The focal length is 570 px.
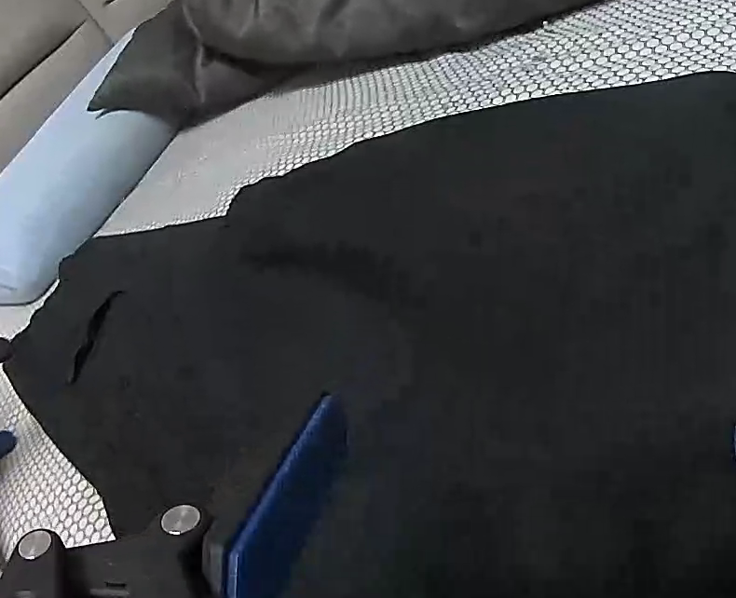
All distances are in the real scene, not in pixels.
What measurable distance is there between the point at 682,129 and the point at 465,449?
0.183 m

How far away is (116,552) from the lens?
7.8cm

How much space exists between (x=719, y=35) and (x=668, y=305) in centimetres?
25.4

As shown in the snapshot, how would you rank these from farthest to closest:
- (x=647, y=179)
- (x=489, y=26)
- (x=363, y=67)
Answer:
(x=363, y=67), (x=489, y=26), (x=647, y=179)

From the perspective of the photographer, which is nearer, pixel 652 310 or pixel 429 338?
pixel 652 310

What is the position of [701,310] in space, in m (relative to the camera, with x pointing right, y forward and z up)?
(0.117, 0.180, -0.006)

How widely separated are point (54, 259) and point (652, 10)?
755 millimetres

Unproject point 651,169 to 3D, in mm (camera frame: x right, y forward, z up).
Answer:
(128, 235, 59)

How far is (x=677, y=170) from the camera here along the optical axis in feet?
0.741

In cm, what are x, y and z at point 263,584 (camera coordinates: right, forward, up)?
(-1.8, 8.0, -4.3)

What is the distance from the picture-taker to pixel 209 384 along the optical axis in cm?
32.2

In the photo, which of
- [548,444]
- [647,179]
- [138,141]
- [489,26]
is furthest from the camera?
[138,141]

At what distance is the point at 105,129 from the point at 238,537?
864 mm

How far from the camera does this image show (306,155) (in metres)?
0.538

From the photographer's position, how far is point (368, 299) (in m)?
0.287

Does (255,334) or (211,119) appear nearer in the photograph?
(255,334)

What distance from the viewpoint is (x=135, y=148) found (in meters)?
0.813

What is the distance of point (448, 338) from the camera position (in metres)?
0.240

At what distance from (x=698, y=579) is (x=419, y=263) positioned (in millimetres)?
193

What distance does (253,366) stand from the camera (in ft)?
1.017

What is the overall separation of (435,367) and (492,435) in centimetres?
4.6

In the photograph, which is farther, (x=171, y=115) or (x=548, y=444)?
(x=171, y=115)

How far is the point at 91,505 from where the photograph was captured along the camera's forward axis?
324 millimetres
